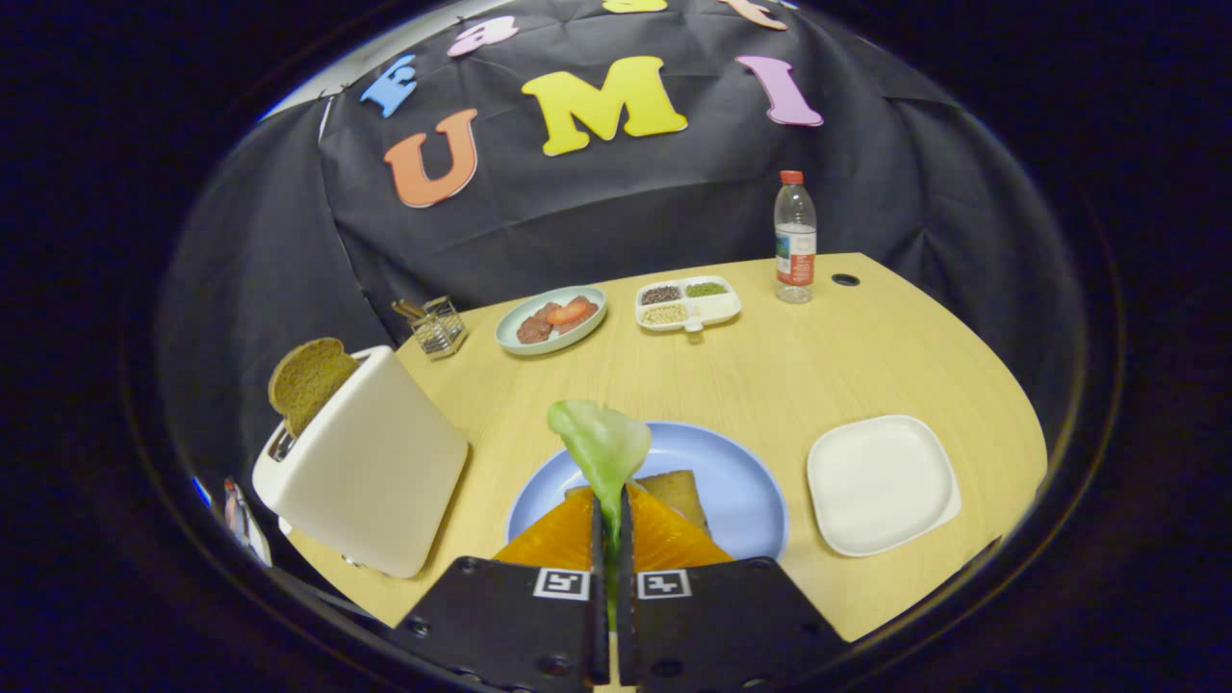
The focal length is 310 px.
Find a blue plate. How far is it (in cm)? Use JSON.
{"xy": [737, 487], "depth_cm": 20.2}
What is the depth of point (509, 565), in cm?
6.0
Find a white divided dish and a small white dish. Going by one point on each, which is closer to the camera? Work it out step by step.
White divided dish: at (707, 309), depth ≈ 44.2 cm
Small white dish: at (562, 295), depth ≈ 59.5 cm
Compare the depths: 44.2 < 59.5
Closer: white divided dish
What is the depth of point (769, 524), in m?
0.163
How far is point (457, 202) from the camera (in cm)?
64.3
